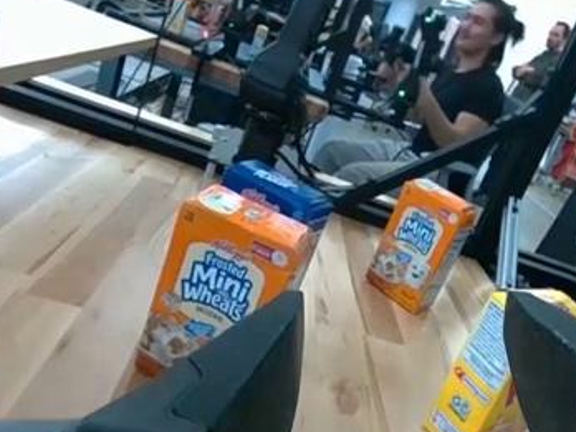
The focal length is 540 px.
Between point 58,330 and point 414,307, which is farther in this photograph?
point 414,307

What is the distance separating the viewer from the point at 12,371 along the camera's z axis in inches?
12.93

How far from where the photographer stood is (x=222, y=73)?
69.24 inches

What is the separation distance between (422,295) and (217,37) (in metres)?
1.581

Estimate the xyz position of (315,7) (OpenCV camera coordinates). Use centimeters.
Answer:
(3.7, -26.8, 69.3)

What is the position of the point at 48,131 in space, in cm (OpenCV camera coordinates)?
(-28.3, -10.1, 68.9)

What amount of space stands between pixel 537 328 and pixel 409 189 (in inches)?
19.01

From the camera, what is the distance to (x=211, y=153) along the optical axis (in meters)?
0.746

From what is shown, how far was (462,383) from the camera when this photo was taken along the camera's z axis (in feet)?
1.197

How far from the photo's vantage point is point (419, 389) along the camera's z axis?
43.4 cm

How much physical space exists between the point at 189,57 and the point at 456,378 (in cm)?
157.7

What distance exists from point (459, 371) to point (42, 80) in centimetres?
69.3

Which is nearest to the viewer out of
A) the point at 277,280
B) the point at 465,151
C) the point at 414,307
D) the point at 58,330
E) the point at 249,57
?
the point at 277,280

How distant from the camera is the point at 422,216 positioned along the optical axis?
546 mm

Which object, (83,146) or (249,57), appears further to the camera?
(249,57)

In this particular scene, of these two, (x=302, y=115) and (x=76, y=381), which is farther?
(x=302, y=115)

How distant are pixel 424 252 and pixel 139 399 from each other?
50.6 cm

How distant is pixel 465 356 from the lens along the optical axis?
363 millimetres

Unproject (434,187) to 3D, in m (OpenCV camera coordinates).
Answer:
(0.155, -0.030, 0.552)

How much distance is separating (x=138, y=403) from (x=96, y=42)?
50.3 centimetres

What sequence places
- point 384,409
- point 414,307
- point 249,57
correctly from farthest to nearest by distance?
point 249,57 > point 414,307 > point 384,409

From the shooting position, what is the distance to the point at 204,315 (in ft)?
1.090

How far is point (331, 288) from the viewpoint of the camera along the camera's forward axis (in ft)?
1.803
